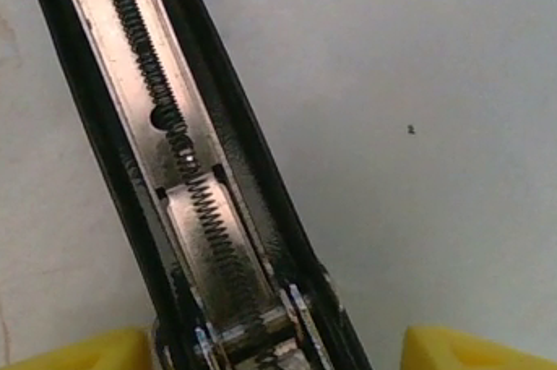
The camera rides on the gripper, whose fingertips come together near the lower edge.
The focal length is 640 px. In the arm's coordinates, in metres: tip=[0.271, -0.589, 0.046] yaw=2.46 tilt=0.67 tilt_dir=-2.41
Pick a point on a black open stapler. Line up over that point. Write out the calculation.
Black open stapler: at (169, 154)
Where the gripper would land: (276, 358)
Error right in the image ≈ -0.016 m
Error up in the image ≈ 0.029 m
Image right, in the arm's axes = (cos(yaw), sin(yaw)) = (cos(2.46), sin(2.46)) = (-0.777, 0.630)
Image up, in the arm's axes = (-sin(yaw), cos(yaw)) = (-0.630, -0.777)
Move = error right * image right + error up * image up = -0.016 * (-0.777, 0.630) + 0.029 * (-0.630, -0.777) = (-0.006, -0.033) m
Target = tip + move = (0.271, -0.589) + (-0.006, -0.033) = (0.265, -0.622) m
Distance to move = sqrt((-0.006)^2 + (-0.033)^2) = 0.034 m
Lined up before the move (within 0.02 m)? 0.034 >= 0.02, so no
